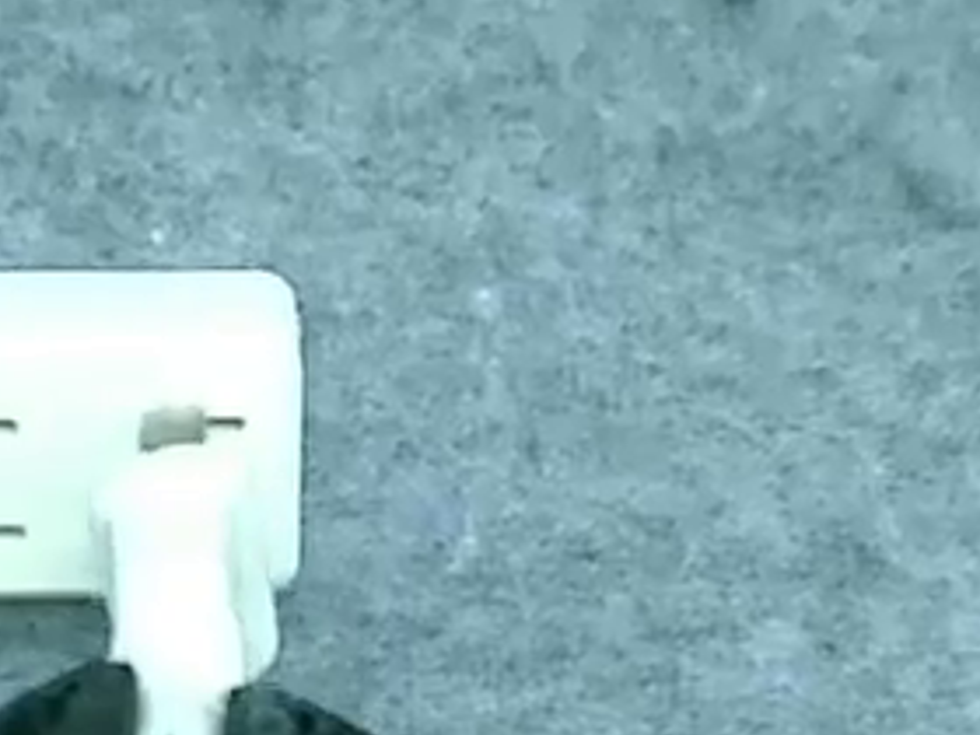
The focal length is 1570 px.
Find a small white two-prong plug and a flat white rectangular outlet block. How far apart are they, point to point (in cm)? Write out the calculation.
Small white two-prong plug: at (183, 593), depth: about 13.8 cm
Flat white rectangular outlet block: at (33, 432), depth: about 15.2 cm
Difference in the image plane: about 2.1 cm
Depth difference = 15.2 - 13.8 = 1.4 cm
Distance = sqrt(difference in the image plane^2 + depth difference^2) = sqrt(2.1^2 + 1.4^2) = 2.5 cm
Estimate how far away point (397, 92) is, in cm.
15.5
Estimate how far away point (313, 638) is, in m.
0.185
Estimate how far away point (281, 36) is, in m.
0.152
